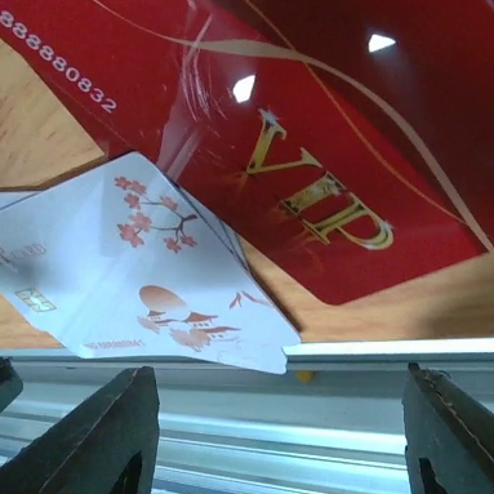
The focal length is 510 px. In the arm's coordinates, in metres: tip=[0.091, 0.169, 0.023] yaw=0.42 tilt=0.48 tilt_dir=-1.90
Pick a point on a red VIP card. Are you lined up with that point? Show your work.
Red VIP card: at (325, 70)
Spot straight below the gripper: (307, 323)
Offset right in the picture ≈ 0.001 m
Offset up in the picture ≈ 0.060 m
Picture right, in the arm's axes = (cos(yaw), sin(yaw)) = (cos(0.42), sin(0.42)) = (0.913, 0.408)
Picture up, in the arm's axes = (-sin(yaw), cos(yaw)) = (-0.408, 0.913)
Move = offset right × picture right + offset up × picture up = 0.001 × (0.913, 0.408) + 0.060 × (-0.408, 0.913) = (-0.024, 0.055) m
Target = tip + move = (0.091, 0.169) + (-0.024, 0.055) = (0.067, 0.224) m
Length of the move = √((-0.024)² + 0.055²) = 0.060 m
Lined up (within 0.02 m)? 0.060 ≥ 0.02, so no
